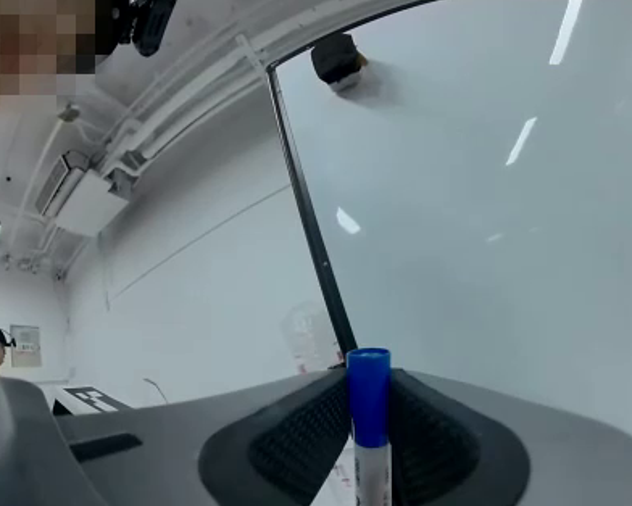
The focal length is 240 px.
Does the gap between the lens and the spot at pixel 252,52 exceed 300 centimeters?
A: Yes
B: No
B
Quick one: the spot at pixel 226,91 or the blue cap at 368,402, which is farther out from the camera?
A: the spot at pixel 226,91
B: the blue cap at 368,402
A
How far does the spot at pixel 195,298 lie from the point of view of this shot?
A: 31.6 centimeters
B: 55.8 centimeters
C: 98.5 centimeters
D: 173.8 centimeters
D
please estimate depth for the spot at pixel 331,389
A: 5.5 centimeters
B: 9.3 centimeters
B
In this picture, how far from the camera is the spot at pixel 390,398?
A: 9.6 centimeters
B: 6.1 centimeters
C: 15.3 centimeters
A
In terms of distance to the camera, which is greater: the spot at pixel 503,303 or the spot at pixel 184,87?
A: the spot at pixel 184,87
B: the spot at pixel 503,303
A
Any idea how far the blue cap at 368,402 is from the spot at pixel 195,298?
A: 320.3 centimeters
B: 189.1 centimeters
B
